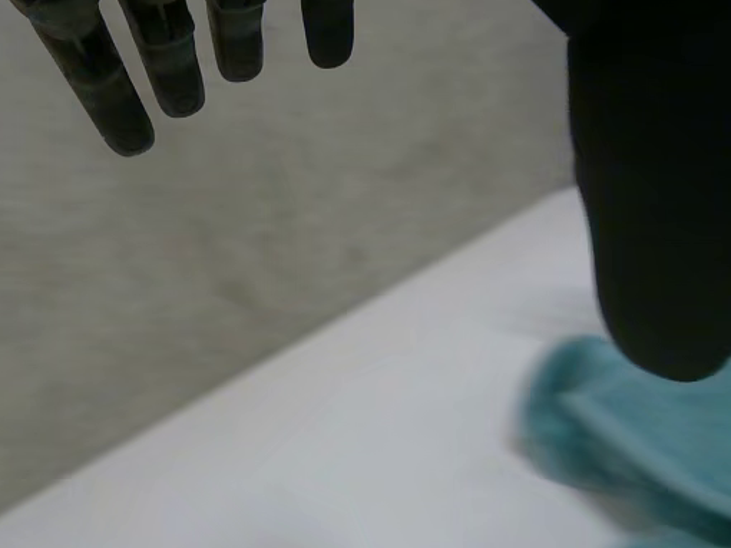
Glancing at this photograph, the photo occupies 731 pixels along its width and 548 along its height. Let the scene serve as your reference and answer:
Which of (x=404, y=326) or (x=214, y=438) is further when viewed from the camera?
(x=404, y=326)

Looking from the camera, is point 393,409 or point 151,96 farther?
point 151,96

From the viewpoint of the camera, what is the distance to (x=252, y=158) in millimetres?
725

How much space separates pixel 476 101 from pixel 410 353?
0.47m

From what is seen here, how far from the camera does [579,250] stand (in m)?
0.74

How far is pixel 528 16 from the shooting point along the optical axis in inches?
37.22

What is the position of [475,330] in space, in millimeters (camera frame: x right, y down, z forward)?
(122, 63, 633)

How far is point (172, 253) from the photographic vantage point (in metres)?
0.68

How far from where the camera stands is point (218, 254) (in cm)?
71.4

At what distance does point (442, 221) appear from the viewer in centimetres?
89.4

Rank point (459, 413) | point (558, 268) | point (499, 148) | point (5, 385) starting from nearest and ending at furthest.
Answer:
1. point (459, 413)
2. point (5, 385)
3. point (558, 268)
4. point (499, 148)

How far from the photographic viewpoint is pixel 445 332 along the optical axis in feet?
2.17

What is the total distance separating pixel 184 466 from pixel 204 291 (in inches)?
8.70

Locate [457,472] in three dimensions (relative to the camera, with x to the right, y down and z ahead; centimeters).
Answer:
(7.2, 15.5, 44.1)

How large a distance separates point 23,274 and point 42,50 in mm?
243

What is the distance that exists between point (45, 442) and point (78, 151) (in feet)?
1.10

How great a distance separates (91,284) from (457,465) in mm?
458

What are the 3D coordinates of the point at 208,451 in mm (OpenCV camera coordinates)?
(-167, 189, 592)

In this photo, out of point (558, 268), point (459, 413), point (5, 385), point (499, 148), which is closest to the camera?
point (459, 413)

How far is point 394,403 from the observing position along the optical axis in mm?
558

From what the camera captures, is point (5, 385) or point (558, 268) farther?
point (558, 268)

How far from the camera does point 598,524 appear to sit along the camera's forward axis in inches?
13.89

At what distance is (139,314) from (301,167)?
0.931ft
